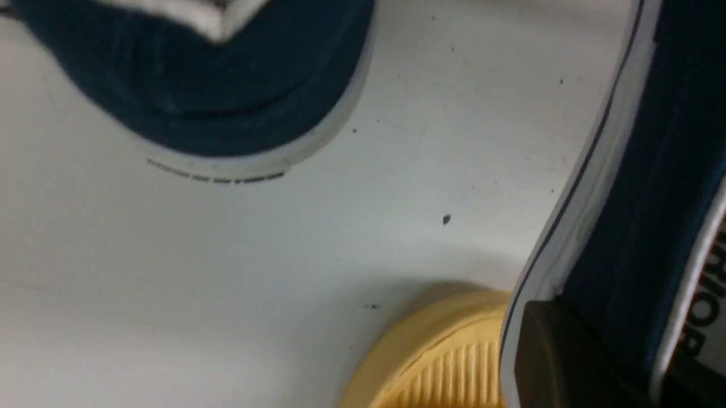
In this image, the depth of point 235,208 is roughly 214 millimetres.
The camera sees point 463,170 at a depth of 226 millimetres.
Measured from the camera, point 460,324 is 201 millimetres away.
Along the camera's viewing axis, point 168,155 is 211 millimetres out.
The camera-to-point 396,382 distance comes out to 196 millimetres.
